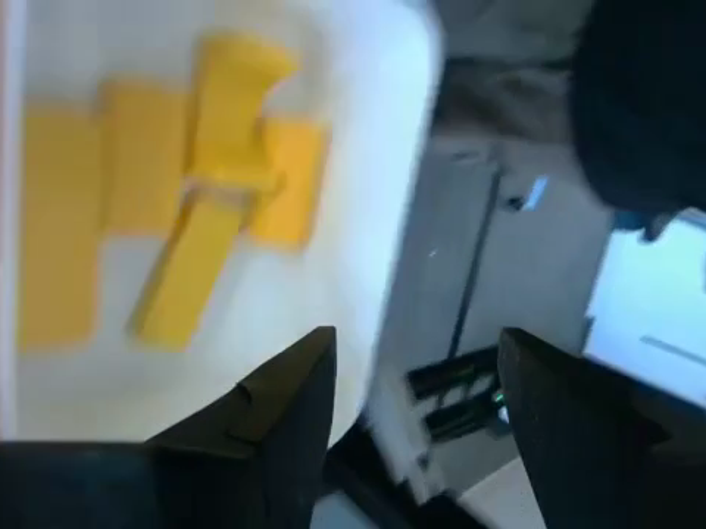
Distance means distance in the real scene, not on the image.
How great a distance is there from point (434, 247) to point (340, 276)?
49.59 inches

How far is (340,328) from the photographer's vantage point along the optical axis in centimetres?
24.2

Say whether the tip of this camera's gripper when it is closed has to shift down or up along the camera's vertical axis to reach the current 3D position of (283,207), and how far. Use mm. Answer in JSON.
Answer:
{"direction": "up", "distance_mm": 49}

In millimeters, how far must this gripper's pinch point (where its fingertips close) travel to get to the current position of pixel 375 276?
122

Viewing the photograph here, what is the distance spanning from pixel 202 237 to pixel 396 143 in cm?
10.3

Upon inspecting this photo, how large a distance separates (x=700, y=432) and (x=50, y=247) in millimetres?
209

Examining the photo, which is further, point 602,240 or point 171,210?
point 602,240

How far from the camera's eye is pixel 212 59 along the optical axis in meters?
0.21

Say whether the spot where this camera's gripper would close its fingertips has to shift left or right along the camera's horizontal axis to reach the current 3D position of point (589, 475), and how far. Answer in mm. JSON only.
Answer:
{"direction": "right", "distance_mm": 19}

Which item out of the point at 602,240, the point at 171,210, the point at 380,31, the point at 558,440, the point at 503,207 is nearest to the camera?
the point at 558,440

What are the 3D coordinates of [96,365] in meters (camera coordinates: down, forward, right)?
(0.047, 0.228, -0.119)

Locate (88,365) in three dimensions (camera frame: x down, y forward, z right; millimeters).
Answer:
(46, 225, -121)

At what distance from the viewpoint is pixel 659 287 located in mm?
2520

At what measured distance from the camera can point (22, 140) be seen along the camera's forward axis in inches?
6.91

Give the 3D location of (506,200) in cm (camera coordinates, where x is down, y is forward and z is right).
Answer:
(-22.6, 165.8, 54.6)

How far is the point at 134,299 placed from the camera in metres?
0.23

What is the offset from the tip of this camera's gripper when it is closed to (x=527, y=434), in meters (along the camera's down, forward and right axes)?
(0.013, -0.019, 0.017)

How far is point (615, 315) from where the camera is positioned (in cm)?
265.8

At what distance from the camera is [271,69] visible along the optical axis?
0.22 m

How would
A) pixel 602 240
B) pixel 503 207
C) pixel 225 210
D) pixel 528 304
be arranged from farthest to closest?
pixel 602 240 → pixel 528 304 → pixel 503 207 → pixel 225 210

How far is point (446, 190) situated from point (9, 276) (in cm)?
132.1

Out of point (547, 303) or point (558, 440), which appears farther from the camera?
point (547, 303)

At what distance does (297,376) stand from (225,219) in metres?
0.17

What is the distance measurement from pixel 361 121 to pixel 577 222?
2142 millimetres

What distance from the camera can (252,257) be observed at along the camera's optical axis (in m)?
0.26

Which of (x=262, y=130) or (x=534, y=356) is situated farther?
(x=262, y=130)

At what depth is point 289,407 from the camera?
0.07 m
